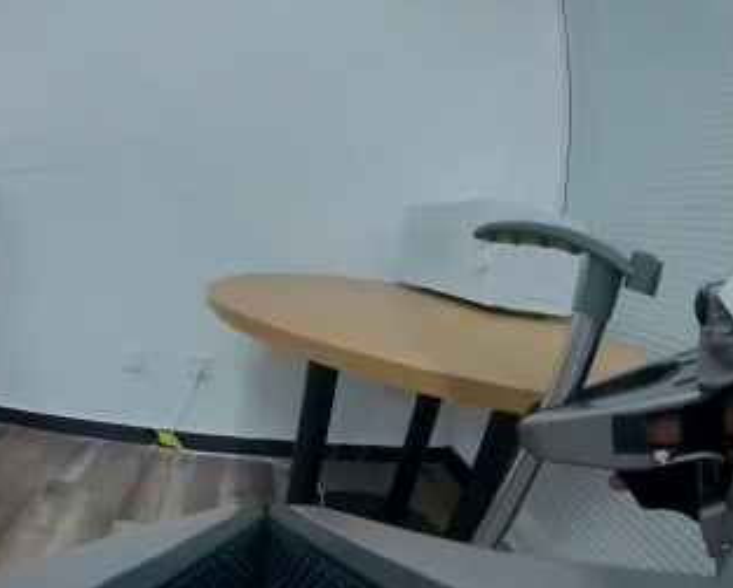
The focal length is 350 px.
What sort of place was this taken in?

An indoor room

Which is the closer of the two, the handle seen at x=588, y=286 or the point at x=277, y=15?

handle seen at x=588, y=286

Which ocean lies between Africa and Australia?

The Indian Ocean lies between Africa and Australia.

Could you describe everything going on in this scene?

A round wooden-topped table with black legs stands near a pale wall, with a white, boxy object on top of it. A gray, metallic tool with a curved head rises in front of the table, beside a dark mechanical gripper on the right. The floor looks like wood planks, and horizontal blinds cover the right side.

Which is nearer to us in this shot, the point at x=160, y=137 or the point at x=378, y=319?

point at x=378, y=319

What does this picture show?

It shows a tilted view of a corner of a room with a wood-topped table, a gray tool with a curved head, and part of a gripper.

